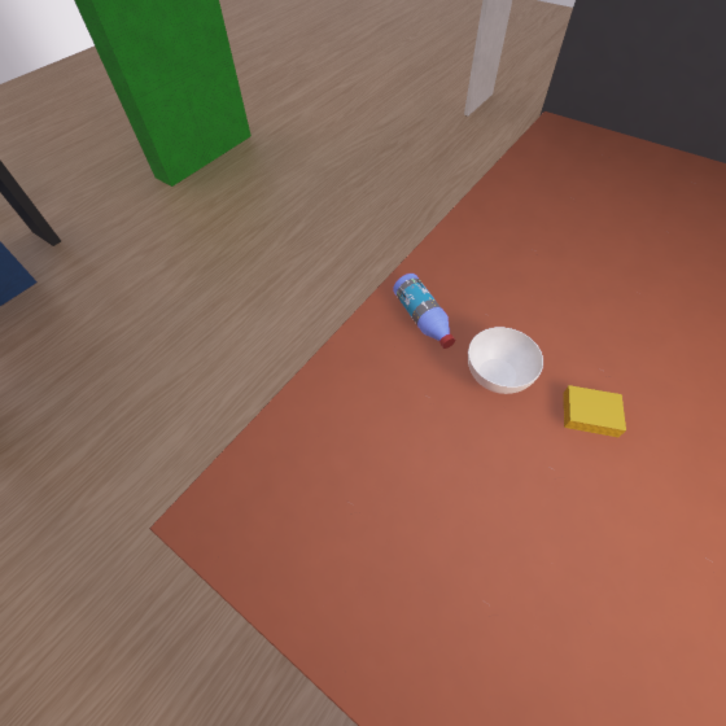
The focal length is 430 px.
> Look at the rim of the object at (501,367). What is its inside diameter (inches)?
5
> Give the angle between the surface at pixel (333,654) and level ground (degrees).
0
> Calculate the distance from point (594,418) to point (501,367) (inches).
7
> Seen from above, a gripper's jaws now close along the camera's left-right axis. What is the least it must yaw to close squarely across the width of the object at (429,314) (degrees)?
24
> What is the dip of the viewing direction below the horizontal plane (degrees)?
56
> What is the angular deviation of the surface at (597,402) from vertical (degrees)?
90
